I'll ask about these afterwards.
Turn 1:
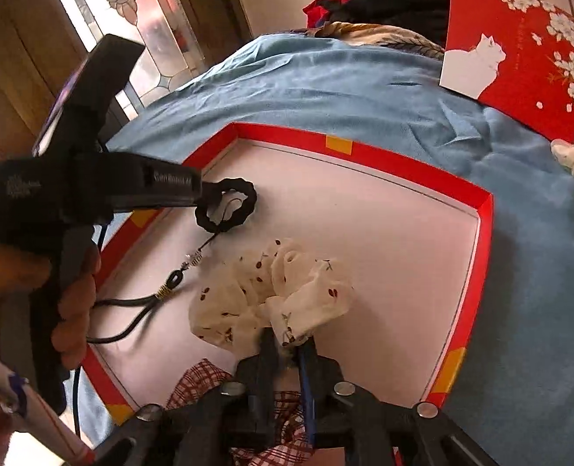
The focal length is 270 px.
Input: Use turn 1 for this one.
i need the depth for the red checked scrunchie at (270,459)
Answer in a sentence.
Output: It's roughly 7.8 cm from the lens.
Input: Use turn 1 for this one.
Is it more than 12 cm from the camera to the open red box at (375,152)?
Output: Yes.
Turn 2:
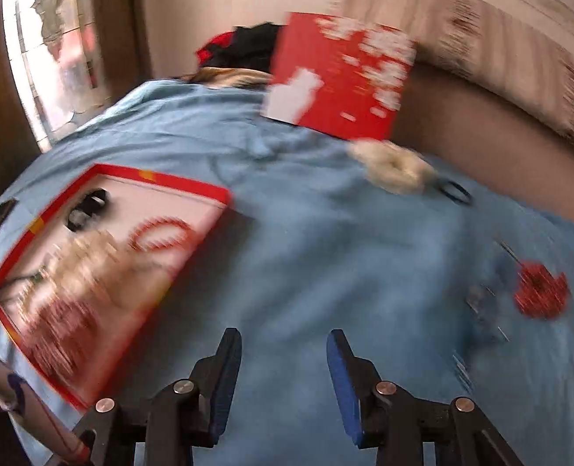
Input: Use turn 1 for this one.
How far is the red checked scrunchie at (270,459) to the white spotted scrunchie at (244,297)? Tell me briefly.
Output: Best guess: 7.5 cm.
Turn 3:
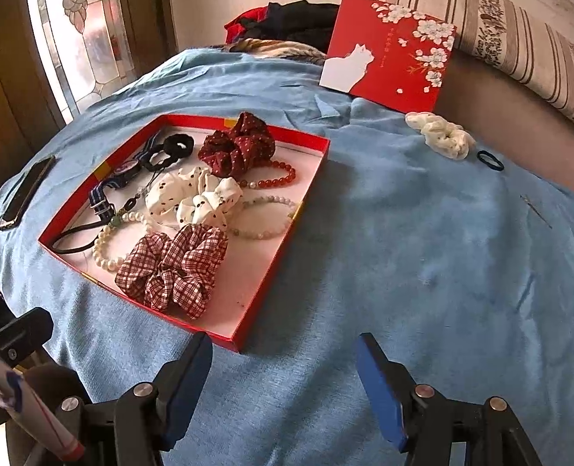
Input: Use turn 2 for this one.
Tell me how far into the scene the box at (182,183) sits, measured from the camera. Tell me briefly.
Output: Close to 30.7 cm.
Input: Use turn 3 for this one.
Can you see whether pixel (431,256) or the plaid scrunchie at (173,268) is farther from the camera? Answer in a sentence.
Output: I think pixel (431,256).
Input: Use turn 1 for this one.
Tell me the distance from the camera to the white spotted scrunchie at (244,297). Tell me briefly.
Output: Around 12.3 cm.
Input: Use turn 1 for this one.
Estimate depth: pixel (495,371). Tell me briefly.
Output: Around 11.2 cm.
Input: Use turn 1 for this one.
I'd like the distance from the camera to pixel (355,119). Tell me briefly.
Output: 27.9 cm from the camera.
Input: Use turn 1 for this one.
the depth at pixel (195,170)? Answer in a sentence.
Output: It's about 13.7 cm away.
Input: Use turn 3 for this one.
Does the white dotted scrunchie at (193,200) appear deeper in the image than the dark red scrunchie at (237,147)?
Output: No.
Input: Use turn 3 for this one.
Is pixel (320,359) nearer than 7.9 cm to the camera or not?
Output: No.
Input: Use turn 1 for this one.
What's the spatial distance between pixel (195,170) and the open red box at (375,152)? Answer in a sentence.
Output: I'd say 14.3 cm.
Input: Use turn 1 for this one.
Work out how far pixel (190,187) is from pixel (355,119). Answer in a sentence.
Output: I'd say 21.9 cm.
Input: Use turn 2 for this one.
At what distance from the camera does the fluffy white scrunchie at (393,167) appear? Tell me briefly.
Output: 35.2 cm, roughly.
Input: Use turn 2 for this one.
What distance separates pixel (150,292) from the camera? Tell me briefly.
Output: About 22.1 cm from the camera.
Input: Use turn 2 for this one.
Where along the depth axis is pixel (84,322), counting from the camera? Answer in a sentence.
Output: The depth is 16.0 cm.
